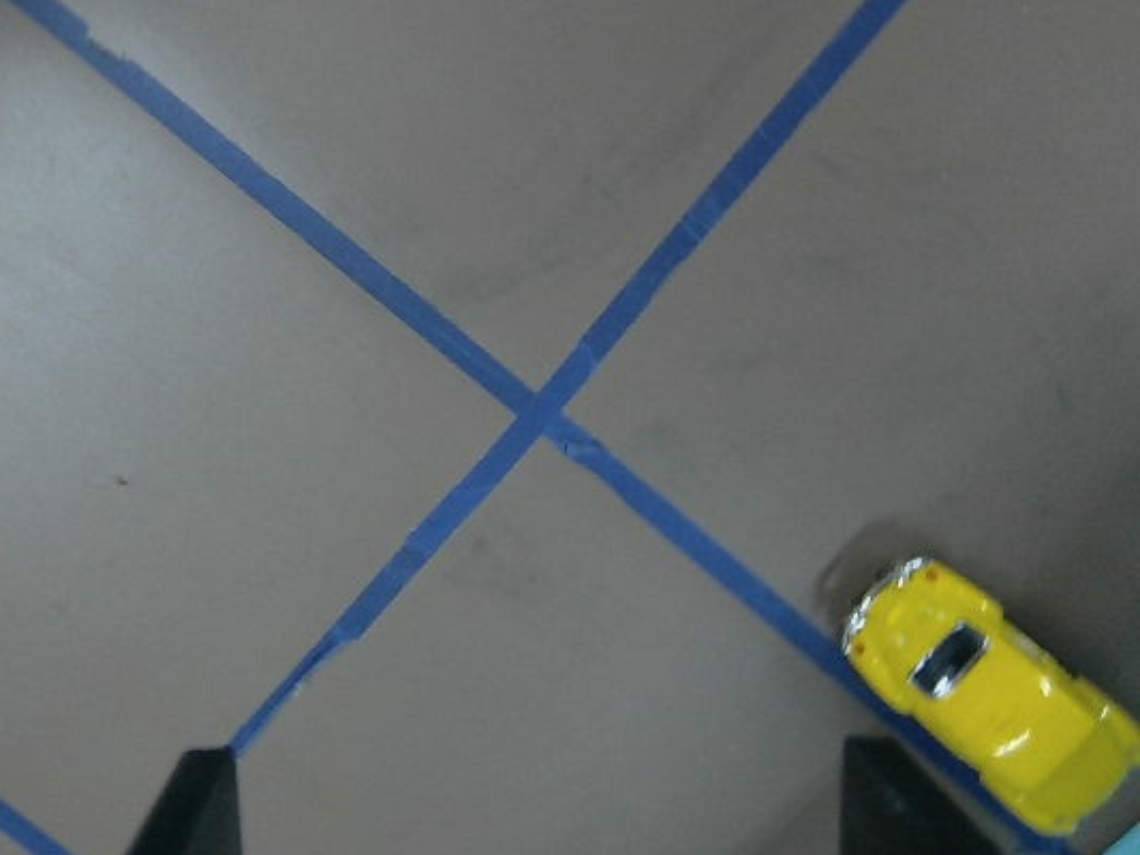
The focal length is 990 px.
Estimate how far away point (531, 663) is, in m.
0.346
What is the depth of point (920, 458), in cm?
33.0
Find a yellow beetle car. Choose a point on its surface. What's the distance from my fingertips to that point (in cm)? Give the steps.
Where the fingertips would meet: at (535, 770), depth ≈ 16.0 cm
Yellow beetle car: at (1051, 747), depth ≈ 30.8 cm
Forward = object depth - fingertip depth = 30.8 - 16.0 = 14.8 cm
Right of the fingertips ≈ 17.1 cm
Down from the fingertips ≈ 4.9 cm
Total distance = sqrt(forward^2 + right^2 + down^2) = sqrt(14.8^2 + 17.1^2 + 4.9^2) = 23.1 cm
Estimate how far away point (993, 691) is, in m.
0.309
